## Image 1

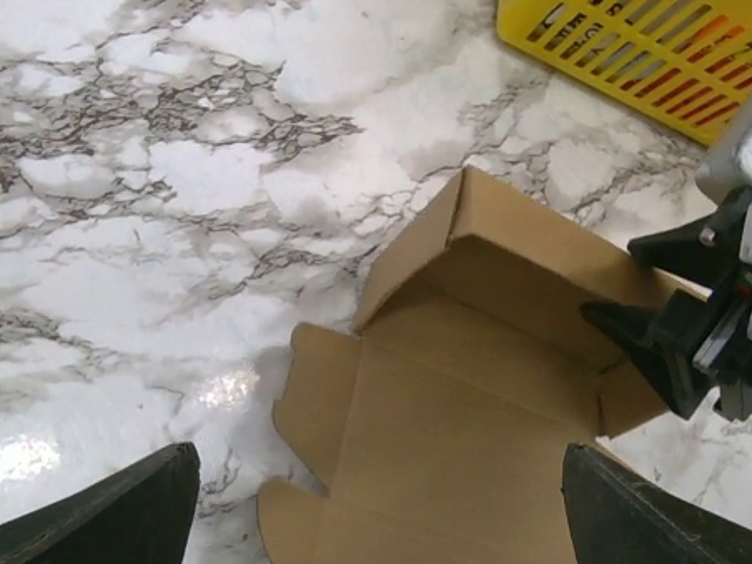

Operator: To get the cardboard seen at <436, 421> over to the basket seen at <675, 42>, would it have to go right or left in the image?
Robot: right
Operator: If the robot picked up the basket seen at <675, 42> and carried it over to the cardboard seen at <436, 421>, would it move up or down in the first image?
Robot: down
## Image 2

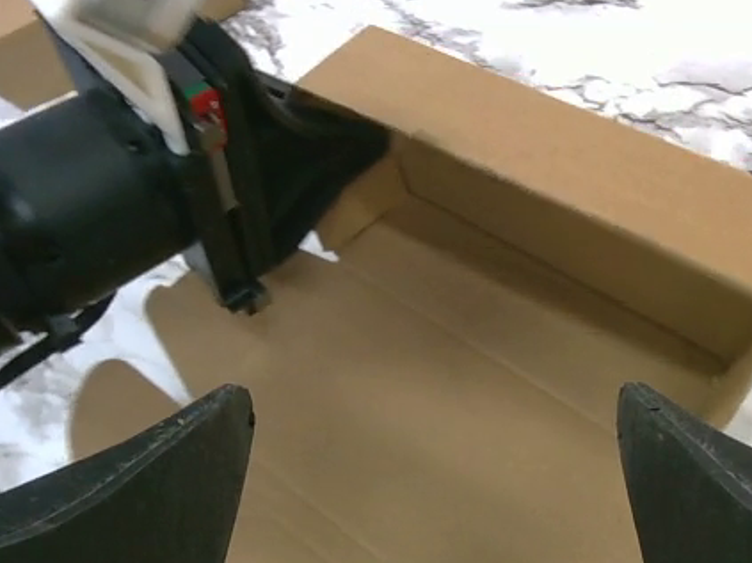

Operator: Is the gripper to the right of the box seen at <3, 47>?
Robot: Yes.
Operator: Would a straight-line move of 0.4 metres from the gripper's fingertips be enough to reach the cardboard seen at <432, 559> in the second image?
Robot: Yes.
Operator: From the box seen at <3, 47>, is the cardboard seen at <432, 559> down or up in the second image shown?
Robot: down
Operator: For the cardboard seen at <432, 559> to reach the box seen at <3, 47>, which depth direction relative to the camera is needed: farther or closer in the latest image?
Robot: farther
